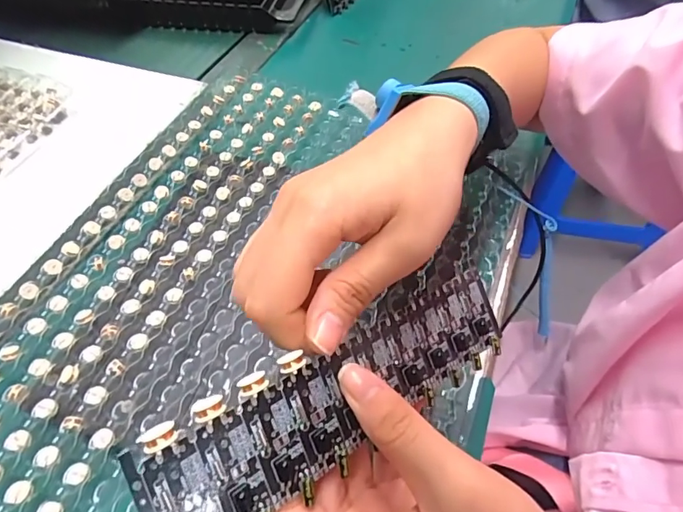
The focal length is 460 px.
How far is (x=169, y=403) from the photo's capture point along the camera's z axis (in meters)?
0.28

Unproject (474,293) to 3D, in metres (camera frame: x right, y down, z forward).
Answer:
(0.065, 0.018, 0.224)

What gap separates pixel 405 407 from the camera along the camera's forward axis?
0.556 ft

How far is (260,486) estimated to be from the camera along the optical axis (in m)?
0.16

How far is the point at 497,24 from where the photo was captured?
0.60 m

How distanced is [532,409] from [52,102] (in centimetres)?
49.8

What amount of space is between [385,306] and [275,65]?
42.8 centimetres

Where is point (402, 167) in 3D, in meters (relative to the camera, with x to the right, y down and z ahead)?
(0.024, -0.035, 0.177)

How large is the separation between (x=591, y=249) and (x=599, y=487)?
1.09 meters

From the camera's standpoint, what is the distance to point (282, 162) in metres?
0.38

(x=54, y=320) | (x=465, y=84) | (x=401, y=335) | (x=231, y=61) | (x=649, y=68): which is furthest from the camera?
(x=231, y=61)

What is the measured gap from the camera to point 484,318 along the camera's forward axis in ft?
0.73

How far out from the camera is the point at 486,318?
223 mm

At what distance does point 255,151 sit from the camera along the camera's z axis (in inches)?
15.23

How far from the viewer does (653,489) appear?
0.21m

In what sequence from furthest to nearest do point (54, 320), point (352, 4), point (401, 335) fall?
point (352, 4), point (54, 320), point (401, 335)

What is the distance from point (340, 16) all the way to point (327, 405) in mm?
523

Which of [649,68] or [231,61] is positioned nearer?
[649,68]

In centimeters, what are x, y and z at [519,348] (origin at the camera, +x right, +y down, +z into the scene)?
(19.1, 9.7, 49.7)

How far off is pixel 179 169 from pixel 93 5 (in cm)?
31.8

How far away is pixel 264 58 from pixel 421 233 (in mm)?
424

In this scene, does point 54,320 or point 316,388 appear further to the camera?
point 54,320

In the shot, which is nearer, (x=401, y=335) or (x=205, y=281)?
(x=401, y=335)
